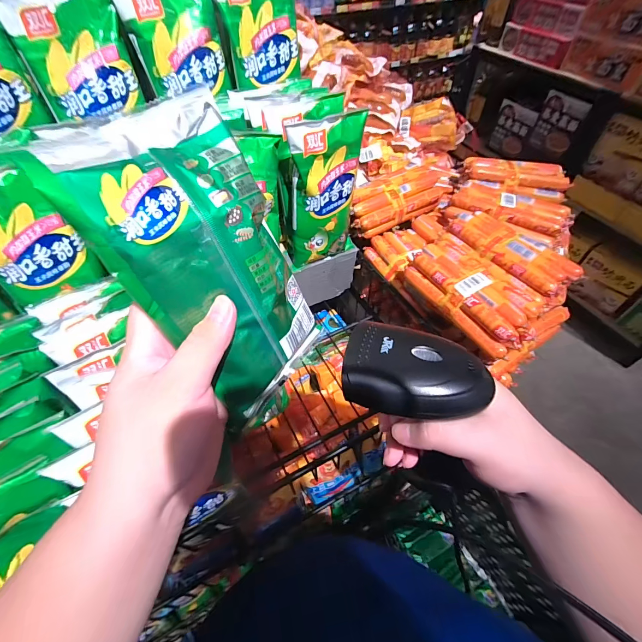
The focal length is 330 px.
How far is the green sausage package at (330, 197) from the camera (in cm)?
43.4
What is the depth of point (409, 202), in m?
0.504
